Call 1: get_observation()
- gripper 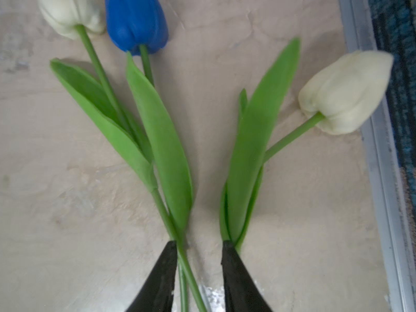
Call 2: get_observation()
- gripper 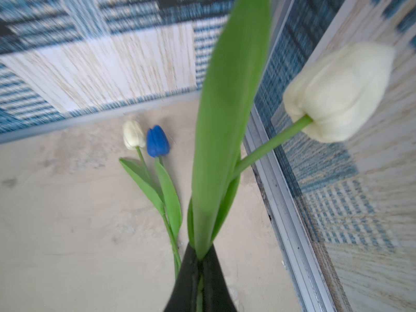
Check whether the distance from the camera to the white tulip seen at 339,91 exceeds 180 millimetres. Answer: No
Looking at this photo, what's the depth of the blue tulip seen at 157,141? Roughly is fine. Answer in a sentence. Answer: Seen from the camera, the blue tulip seen at 157,141 lies at a depth of 251 millimetres.
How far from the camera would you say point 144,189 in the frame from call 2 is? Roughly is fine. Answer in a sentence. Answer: The distance from the camera to point 144,189 in the frame from call 2 is 249 millimetres.
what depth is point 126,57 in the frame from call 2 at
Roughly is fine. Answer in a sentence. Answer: The camera sees point 126,57 in the frame from call 2 at a depth of 255 millimetres.
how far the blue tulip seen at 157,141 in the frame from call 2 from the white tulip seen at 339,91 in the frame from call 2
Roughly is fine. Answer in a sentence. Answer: The distance separating the blue tulip seen at 157,141 in the frame from call 2 and the white tulip seen at 339,91 in the frame from call 2 is roughly 217 millimetres.
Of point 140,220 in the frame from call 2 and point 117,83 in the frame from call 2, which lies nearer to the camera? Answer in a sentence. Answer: Of point 140,220 in the frame from call 2 and point 117,83 in the frame from call 2, the camera is closer to point 140,220 in the frame from call 2.
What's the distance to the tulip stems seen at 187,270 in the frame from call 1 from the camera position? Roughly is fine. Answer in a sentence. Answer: The estimated depth of the tulip stems seen at 187,270 in the frame from call 1 from the camera is 116 millimetres.
